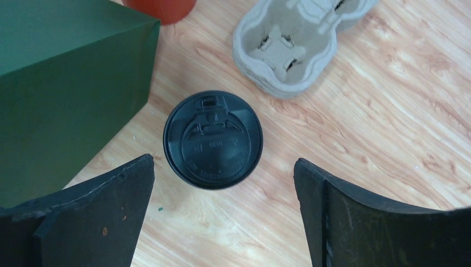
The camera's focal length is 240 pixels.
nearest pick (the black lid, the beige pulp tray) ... The black lid.
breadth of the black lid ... 0.08 metres.
